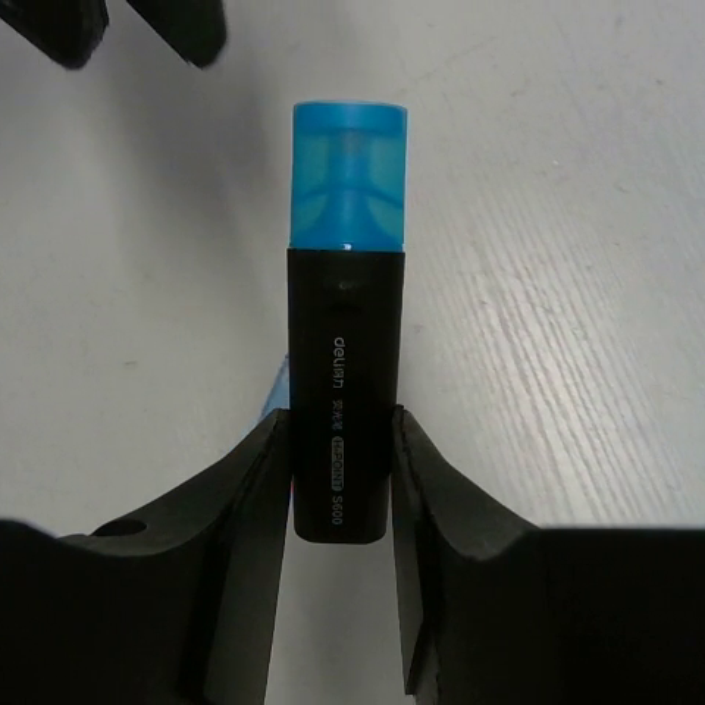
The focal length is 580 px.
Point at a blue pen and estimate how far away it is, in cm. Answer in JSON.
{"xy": [348, 146], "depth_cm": 12.4}
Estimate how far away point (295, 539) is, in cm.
28.0
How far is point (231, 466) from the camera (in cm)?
10.3
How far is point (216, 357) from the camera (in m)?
0.296
